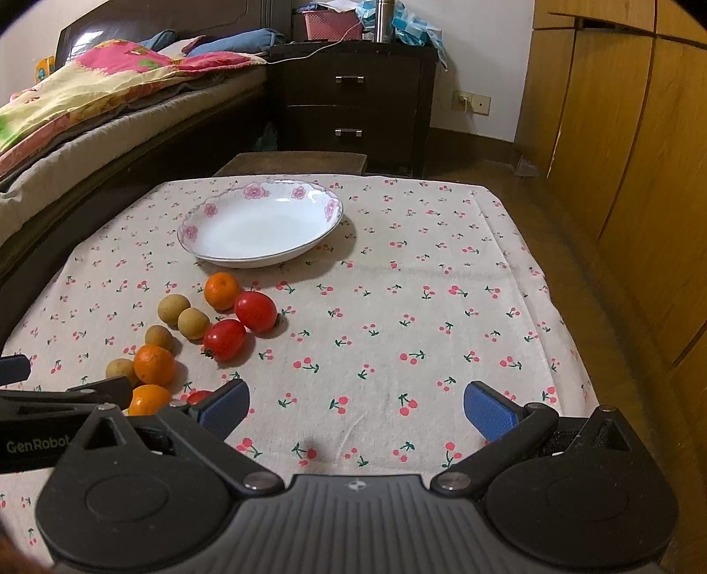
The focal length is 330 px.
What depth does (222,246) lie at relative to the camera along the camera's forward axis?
13.31 inches

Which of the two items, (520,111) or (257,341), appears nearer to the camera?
(257,341)

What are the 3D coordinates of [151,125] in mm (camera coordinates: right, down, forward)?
(-379, -336, 452)

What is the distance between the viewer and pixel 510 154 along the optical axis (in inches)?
51.80

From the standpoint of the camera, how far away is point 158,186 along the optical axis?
49.3 cm

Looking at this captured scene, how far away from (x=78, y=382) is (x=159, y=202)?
13.35 inches

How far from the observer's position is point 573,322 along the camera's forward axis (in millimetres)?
641

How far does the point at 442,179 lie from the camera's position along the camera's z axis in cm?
114.8

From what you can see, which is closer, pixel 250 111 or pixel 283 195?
pixel 283 195

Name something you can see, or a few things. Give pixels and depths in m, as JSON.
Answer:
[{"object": "dark drawer chest", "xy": [354, 106], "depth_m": 0.964}, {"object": "cherry-print cloth", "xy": [442, 309], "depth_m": 0.286}, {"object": "white flowered plate", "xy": [329, 208], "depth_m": 0.368}]

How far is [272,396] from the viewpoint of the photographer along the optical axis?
222 mm

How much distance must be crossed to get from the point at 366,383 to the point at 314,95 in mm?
1062

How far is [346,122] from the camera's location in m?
1.01

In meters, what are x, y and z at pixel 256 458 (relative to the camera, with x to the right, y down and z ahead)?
(-0.064, 0.096, 0.187)

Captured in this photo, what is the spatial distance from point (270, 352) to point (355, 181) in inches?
12.66

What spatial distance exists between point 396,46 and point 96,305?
3.492ft

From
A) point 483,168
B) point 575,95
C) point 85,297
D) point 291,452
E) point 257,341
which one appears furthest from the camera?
point 483,168

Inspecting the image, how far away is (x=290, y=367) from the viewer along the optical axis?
24.0 centimetres
